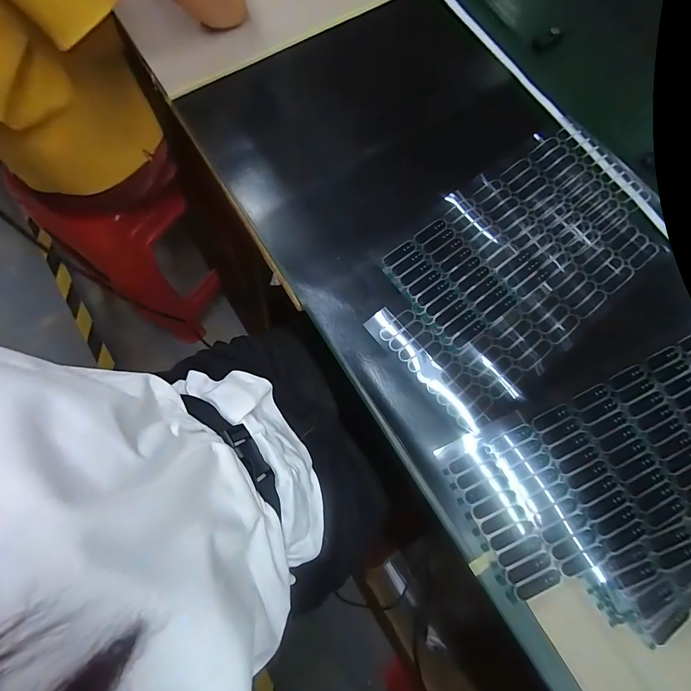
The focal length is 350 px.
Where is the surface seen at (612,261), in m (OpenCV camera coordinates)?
(0.274, -0.086, 0.364)

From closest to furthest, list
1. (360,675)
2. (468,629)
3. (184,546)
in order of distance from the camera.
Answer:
(184,546) → (468,629) → (360,675)

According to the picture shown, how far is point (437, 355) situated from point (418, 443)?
83 millimetres

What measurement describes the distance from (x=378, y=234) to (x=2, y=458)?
323 millimetres

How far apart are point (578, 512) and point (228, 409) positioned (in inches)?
12.37

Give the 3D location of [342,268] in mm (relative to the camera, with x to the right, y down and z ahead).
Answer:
(-3, -77, 354)

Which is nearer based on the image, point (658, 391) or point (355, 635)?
point (658, 391)

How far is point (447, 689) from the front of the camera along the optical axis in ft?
2.144

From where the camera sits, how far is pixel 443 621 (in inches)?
29.43

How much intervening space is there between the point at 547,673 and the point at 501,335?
0.272 m

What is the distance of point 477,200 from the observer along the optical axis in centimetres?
37.5

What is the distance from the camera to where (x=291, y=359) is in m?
0.423

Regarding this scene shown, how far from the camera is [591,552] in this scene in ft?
0.936

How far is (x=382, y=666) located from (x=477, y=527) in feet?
3.741

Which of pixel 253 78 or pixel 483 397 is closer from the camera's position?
pixel 483 397

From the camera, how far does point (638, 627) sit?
27.9 cm

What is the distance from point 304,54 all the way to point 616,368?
19.45 inches

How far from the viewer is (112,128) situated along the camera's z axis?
0.489 metres

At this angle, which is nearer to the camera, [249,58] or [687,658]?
[687,658]

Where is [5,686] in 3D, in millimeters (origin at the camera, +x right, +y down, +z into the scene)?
(-85, 85, 89)

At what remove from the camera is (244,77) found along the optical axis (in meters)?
0.422

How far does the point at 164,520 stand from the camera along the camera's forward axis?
0.173 metres

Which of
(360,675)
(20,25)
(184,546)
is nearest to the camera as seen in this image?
(184,546)
